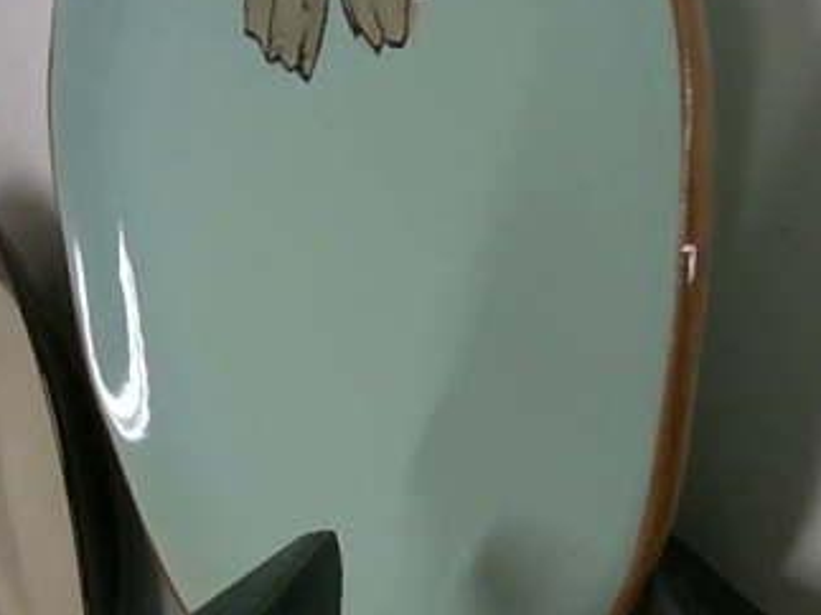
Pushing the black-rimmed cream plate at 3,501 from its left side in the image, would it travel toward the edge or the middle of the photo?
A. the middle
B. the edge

A

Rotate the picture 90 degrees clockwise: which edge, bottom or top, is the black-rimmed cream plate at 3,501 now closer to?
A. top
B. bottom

A

